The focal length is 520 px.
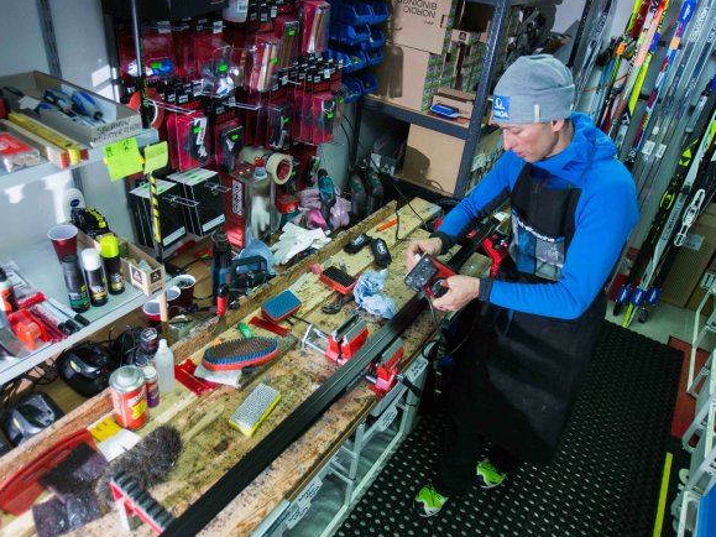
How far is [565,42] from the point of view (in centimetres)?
357

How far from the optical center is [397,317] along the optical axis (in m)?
1.95

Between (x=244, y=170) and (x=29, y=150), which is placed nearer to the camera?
(x=29, y=150)

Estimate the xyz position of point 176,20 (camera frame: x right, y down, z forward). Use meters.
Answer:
(-0.62, -0.85, 1.76)

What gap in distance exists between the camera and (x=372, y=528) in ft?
7.19

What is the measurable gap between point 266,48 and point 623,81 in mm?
2695

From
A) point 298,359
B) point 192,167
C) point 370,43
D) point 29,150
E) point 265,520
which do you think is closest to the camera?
point 29,150

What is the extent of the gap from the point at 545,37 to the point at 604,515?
2.82 metres

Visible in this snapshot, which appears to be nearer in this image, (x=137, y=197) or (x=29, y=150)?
(x=29, y=150)

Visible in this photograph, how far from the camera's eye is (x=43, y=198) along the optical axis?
175 centimetres

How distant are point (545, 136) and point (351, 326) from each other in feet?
2.81

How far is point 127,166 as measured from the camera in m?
1.30

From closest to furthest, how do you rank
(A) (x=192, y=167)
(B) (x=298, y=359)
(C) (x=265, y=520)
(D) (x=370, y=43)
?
(C) (x=265, y=520), (B) (x=298, y=359), (A) (x=192, y=167), (D) (x=370, y=43)

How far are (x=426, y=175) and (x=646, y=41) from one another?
1663 millimetres

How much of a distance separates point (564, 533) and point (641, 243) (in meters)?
2.54

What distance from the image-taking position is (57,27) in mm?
1587

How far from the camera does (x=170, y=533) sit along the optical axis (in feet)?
3.94

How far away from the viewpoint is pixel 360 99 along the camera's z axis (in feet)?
9.95

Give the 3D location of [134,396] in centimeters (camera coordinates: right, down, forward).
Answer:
(-61, 35, 139)

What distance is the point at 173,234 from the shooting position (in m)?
2.05

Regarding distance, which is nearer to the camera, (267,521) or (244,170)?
(267,521)

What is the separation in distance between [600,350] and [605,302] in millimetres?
1723

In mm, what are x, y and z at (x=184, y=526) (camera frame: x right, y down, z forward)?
(-411, 611, 1219)
